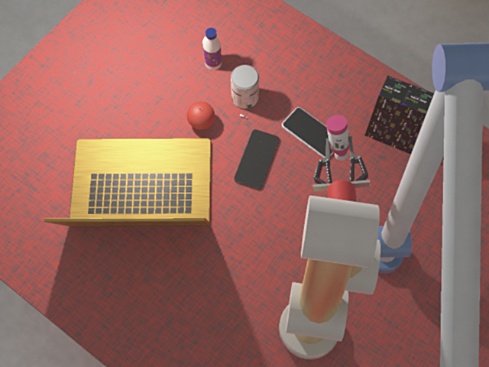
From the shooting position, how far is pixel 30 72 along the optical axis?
1964mm

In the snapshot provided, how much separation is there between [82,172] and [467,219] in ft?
3.566

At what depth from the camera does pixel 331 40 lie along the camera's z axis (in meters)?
2.002

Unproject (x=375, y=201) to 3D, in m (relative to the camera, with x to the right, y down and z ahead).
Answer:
(0.337, 0.046, 1.816)

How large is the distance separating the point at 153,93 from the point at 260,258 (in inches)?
21.66

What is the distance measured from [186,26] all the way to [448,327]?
4.123ft

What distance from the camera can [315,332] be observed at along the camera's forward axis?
1.470 m

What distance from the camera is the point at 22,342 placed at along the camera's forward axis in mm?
2417

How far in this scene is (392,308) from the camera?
171.1 centimetres

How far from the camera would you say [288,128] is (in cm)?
188.7

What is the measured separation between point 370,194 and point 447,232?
0.751 m

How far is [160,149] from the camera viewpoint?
1.860 m

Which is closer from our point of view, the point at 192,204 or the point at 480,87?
the point at 480,87

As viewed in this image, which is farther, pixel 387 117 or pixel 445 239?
pixel 387 117

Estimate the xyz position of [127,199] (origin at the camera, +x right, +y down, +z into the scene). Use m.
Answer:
(-0.300, 0.040, 1.806)

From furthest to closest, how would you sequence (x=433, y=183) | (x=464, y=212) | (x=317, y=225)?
(x=433, y=183) > (x=317, y=225) > (x=464, y=212)

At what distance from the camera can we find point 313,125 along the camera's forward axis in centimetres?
189.0
